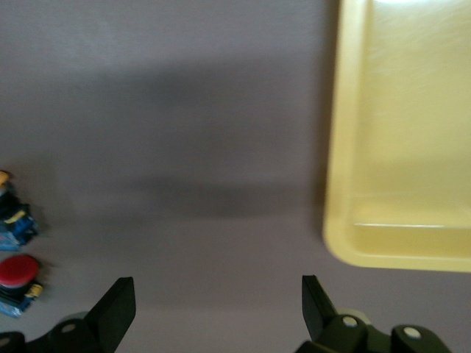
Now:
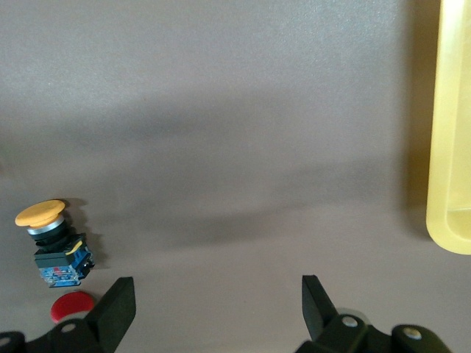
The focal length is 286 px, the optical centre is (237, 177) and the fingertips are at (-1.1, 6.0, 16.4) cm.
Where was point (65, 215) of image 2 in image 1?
[9, 186]
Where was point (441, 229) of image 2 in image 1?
[335, 242]
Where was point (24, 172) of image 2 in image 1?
out of view
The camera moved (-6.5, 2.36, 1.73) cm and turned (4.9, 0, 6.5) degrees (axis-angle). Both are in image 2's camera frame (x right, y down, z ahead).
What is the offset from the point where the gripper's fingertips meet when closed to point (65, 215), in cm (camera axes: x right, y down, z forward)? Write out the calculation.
In image 1: (9, 186)
Lens distortion: small
With the camera's turn undone = (9, 186) rotated by (-4.9, 0, -6.5) degrees = (11, 237)
Parallax in x = 11 − 65 = -54 px
Pixels from centre = 11 − 237 = -226 px
Depth = (focal length × move right − pixels from centre × move ahead) ÷ parallax = (286 × (-6.5) − (-226) × 1.73) ÷ (-54) = (-1859 − (-390.98)) ÷ (-54) = -1468.02 ÷ (-54) = 27.2 cm
Right of the camera ≈ -16.5 cm
Down from the camera ≈ 3.7 cm
Offset = (right, down, depth) − fingertips = (-16.5, 3.7, 27.2) − (-1.1, 6.0, 16.4) = (-15.4, -2.3, 10.8) cm
Between the fingers? no
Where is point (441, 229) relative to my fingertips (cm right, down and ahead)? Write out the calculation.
In image 1: (335, 242)
Lens distortion: small
With the camera's turn undone = (335, 242) rotated by (-4.9, 0, -6.5) degrees = (345, 256)
Parallax in x = 345 − 441 = -96 px
Pixels from centre = 345 − 237 = 108 px
Depth = (focal length × move right − pixels from centre × move ahead) ÷ parallax = (286 × (-6.5) − 108 × 1.73) ÷ (-96) = (-1859 − 186.84) ÷ (-96) = -2045.84 ÷ (-96) = 21.3 cm
Right of the camera ≈ 15.4 cm
Down from the camera ≈ 4.0 cm
Offset = (right, down, depth) − fingertips = (15.4, 4.0, 21.3) − (-1.1, 6.0, 16.4) = (16.5, -2.0, 4.9) cm
Between the fingers? no
